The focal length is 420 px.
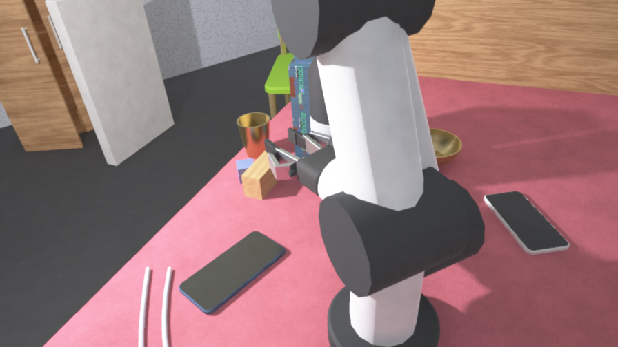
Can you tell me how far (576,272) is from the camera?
597 millimetres

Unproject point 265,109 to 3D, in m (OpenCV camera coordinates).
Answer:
(-0.268, -0.394, 2.549)

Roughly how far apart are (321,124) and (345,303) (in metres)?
0.29

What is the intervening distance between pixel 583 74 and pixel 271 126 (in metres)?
0.80

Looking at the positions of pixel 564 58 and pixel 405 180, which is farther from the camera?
pixel 564 58

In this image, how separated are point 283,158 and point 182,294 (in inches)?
9.69

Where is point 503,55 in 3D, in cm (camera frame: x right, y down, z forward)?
(51.6, -31.4, 110.6)

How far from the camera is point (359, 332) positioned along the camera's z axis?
488 mm

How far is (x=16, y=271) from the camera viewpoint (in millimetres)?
1525

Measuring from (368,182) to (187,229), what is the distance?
0.43 metres

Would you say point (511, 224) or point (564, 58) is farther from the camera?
point (564, 58)

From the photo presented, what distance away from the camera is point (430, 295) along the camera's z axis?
57.6 cm

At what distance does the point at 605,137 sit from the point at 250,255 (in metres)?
0.79

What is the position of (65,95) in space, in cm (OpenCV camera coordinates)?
(-142.5, -45.7, 243.8)

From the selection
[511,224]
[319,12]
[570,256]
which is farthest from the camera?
[511,224]

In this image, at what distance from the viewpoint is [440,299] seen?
0.57m

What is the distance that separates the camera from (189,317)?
566 millimetres

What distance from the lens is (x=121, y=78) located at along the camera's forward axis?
2017mm

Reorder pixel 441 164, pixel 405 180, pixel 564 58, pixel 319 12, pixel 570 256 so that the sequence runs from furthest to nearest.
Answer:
1. pixel 564 58
2. pixel 441 164
3. pixel 570 256
4. pixel 405 180
5. pixel 319 12

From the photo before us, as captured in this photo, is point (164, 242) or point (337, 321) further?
point (164, 242)

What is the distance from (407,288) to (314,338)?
0.552 feet

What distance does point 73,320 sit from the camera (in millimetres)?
571

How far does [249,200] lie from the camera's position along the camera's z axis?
772 millimetres
